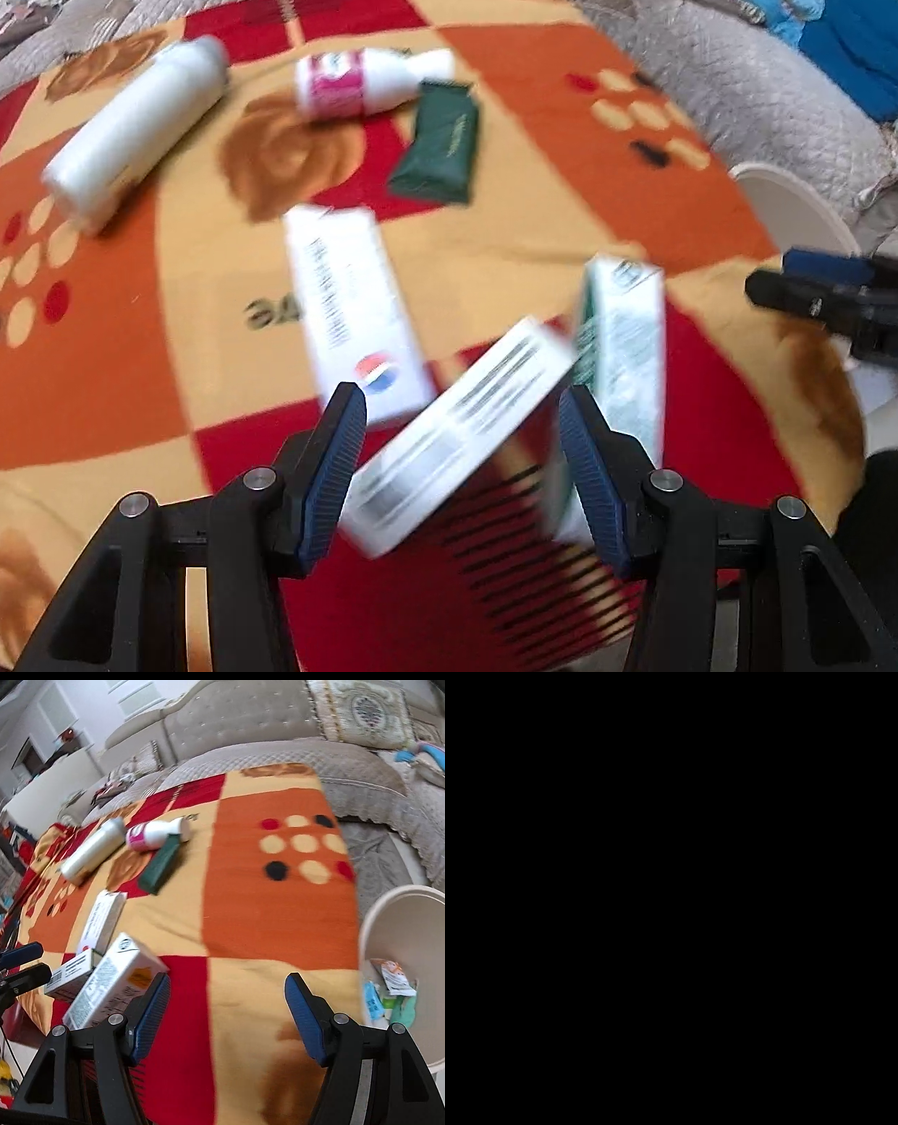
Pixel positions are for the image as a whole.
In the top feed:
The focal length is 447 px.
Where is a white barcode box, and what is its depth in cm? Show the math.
Position in the image: (460, 431)
Opposite edges: (426, 408), (482, 465)
Apparent size = √((482 − 426)² + (465 − 408)²) = 80 px
Actual size ≈ 2.7 cm
Depth = focal length × actual size ÷ apparent size = 447 × 2.7 ÷ 80 = 15.1 cm
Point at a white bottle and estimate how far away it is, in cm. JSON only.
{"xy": [134, 134], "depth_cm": 22.4}
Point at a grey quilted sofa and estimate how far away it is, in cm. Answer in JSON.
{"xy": [720, 61], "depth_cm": 80.5}
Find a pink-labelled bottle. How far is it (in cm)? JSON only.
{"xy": [360, 83], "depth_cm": 26.8}
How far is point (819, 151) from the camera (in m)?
0.615
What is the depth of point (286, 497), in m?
0.076
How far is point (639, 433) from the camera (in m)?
0.150
